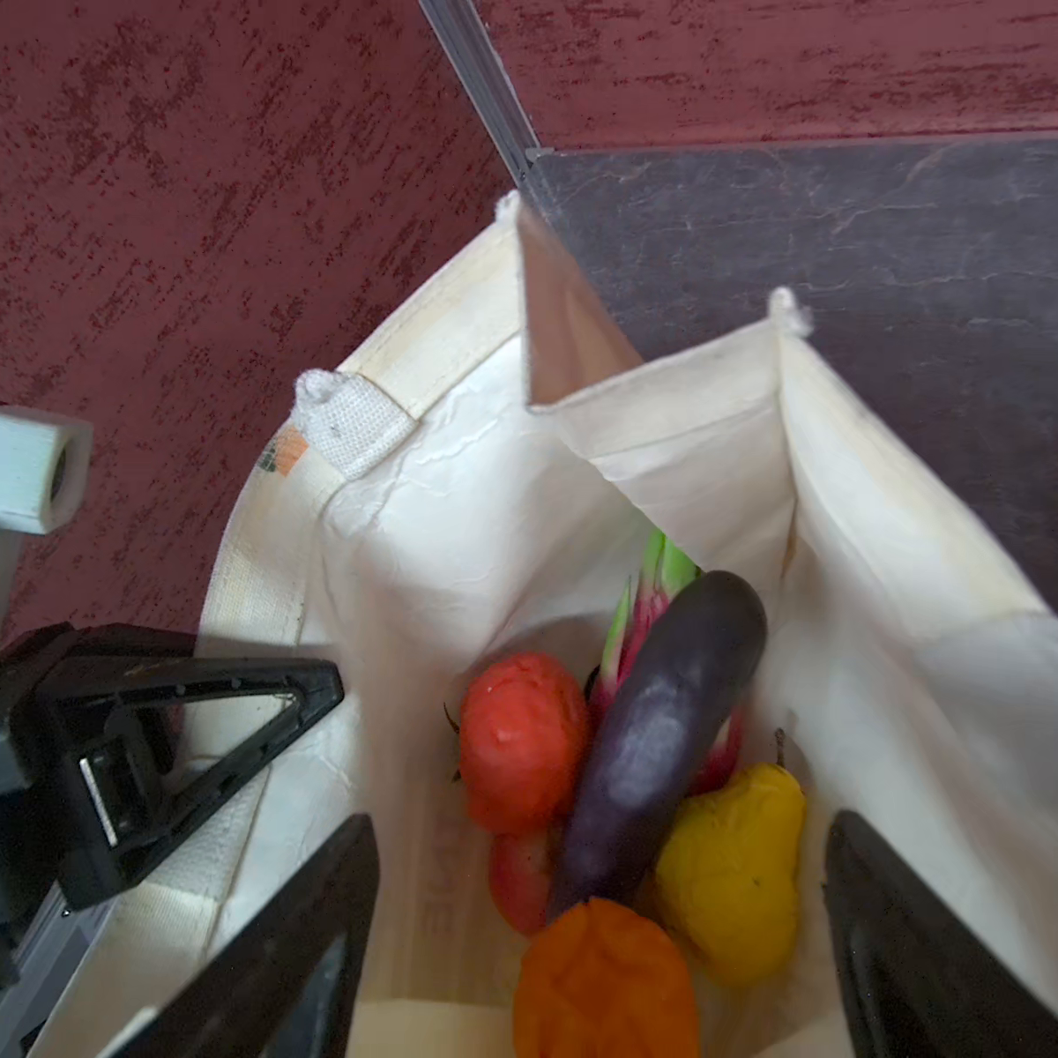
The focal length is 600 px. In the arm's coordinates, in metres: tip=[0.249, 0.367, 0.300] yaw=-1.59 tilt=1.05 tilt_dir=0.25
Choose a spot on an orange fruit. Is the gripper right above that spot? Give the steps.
Orange fruit: pixel (603, 979)
Going straight down, the gripper lands at: (782, 866)
Offset right in the picture ≈ -0.060 m
Offset up in the picture ≈ -0.034 m
Picture right, in the arm's axes = (cos(yaw), sin(yaw)) = (cos(-1.59), sin(-1.59)) = (-0.019, -1.000)
Picture up, in the arm's axes = (-sin(yaw), cos(yaw)) = (1.000, -0.019)
Move = offset right × picture right + offset up × picture up = -0.060 × (-0.019, -1.000) + (-0.034) × (1.000, -0.019) = (-0.033, 0.061) m
Target = tip + move = (0.249, 0.367) + (-0.033, 0.061) = (0.216, 0.428) m
Distance to move = √((-0.033)² + 0.061²) = 0.069 m
Lined up (within 0.02 m)? 0.069 ≥ 0.02, so no
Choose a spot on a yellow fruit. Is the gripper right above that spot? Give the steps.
Yellow fruit: pixel (730, 870)
Going straight down, the gripper lands at: (782, 866)
Offset right in the picture ≈ -0.018 m
Offset up in the picture ≈ -0.001 m
Picture right, in the arm's axes = (cos(yaw), sin(yaw)) = (cos(-1.59), sin(-1.59)) = (-0.019, -1.000)
Picture up, in the arm's axes = (-sin(yaw), cos(yaw)) = (1.000, -0.019)
Move = offset right × picture right + offset up × picture up = -0.018 × (-0.019, -1.000) + (-0.001) × (1.000, -0.019) = (-0.001, 0.018) m
Target = tip + move = (0.249, 0.367) + (-0.001, 0.018) = (0.248, 0.385) m
Distance to move = √((-0.001)² + 0.018²) = 0.018 m
Lined up (within 0.02 m)? 0.018 < 0.02, so yes
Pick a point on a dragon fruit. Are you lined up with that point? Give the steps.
Dragon fruit: pixel (648, 569)
Going straight down, the gripper lands at: (782, 866)
Offset right in the picture ≈ -0.047 m
Offset up in the picture ≈ 0.131 m
Picture right, in the arm's axes = (cos(yaw), sin(yaw)) = (cos(-1.59), sin(-1.59)) = (-0.019, -1.000)
Picture up, in the arm's axes = (-sin(yaw), cos(yaw)) = (1.000, -0.019)
Move = offset right × picture right + offset up × picture up = -0.047 × (-0.019, -1.000) + 0.131 × (1.000, -0.019) = (0.132, 0.045) m
Target = tip + move = (0.249, 0.367) + (0.132, 0.045) = (0.381, 0.412) m
Distance to move = √(0.132² + 0.045²) = 0.139 m
Lined up (within 0.02 m)? 0.139 ≥ 0.02, so no
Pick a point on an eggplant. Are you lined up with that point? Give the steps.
Eggplant: pixel (659, 733)
Going straight down, the gripper lands at: (782, 866)
Offset right in the picture ≈ -0.034 m
Offset up in the picture ≈ 0.044 m
Picture right, in the arm's axes = (cos(yaw), sin(yaw)) = (cos(-1.59), sin(-1.59)) = (-0.019, -1.000)
Picture up, in the arm's axes = (-sin(yaw), cos(yaw)) = (1.000, -0.019)
Move = offset right × picture right + offset up × picture up = -0.034 × (-0.019, -1.000) + 0.044 × (1.000, -0.019) = (0.045, 0.033) m
Target = tip + move = (0.249, 0.367) + (0.045, 0.033) = (0.294, 0.400) m
Distance to move = √(0.045² + 0.033²) = 0.056 m
Lined up (within 0.02 m)? 0.056 ≥ 0.02, so no
